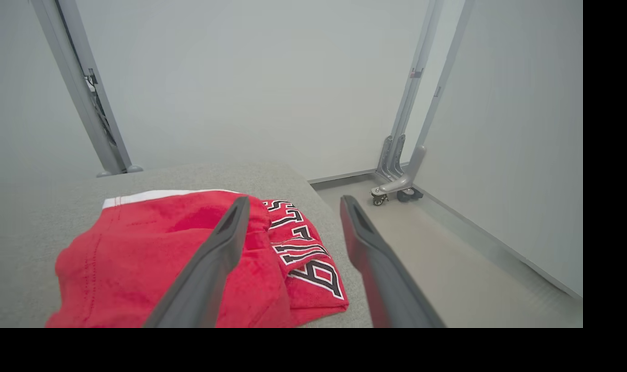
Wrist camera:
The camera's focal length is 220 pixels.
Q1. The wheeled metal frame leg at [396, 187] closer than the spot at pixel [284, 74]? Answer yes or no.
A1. no

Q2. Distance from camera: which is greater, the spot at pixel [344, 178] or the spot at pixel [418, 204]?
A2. the spot at pixel [344, 178]

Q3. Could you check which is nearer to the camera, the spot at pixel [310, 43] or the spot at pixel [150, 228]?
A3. the spot at pixel [150, 228]

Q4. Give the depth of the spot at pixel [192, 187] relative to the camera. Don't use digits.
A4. thirty-five centimetres

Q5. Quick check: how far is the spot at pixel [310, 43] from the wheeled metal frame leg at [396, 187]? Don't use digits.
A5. sixty-two centimetres

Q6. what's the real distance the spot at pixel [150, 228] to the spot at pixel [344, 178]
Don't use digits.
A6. ninety-five centimetres

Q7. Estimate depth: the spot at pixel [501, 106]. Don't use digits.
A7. fifty-eight centimetres

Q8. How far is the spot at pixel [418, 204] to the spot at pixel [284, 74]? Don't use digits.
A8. seventy-one centimetres

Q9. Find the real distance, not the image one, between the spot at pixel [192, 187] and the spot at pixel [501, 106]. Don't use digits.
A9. seventy-nine centimetres

